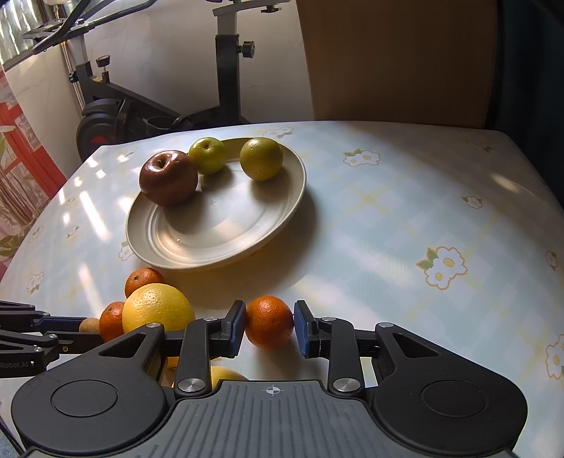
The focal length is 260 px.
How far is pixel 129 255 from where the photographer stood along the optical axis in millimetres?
265

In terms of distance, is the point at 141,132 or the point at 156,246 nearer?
the point at 156,246

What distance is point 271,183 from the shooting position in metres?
0.277

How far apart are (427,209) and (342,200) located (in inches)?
3.45

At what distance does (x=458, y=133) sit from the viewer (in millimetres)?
300

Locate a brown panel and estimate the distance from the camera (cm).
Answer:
(387,60), 29.0 cm

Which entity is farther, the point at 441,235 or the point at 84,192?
the point at 84,192

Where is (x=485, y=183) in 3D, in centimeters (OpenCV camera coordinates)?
(25.5, -7.6, 22.7)

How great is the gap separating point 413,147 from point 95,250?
1.418 ft

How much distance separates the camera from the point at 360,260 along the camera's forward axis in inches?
8.11

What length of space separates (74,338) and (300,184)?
24.0cm

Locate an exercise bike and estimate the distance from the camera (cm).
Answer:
(159,105), 76.4 cm

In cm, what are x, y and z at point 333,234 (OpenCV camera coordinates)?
(5.6, -1.1, 22.8)

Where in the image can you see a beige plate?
[211,243]

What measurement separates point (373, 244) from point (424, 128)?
0.831 ft

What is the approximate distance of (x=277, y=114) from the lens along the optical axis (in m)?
1.010

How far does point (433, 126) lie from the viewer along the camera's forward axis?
0.319 meters

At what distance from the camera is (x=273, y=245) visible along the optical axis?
0.770 feet

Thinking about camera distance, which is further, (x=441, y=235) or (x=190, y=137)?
(x=190, y=137)

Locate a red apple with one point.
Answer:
(168, 177)

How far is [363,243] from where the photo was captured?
0.708 ft
